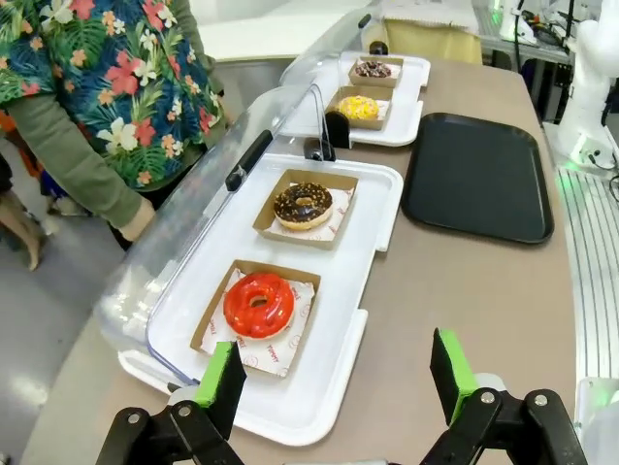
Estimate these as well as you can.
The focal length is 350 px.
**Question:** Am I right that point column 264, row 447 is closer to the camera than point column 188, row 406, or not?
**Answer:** no

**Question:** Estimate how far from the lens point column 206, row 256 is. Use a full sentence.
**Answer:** In this image, the depth of point column 206, row 256 is roughly 54.1 cm.

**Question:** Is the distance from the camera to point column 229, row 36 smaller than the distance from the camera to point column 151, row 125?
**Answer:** no

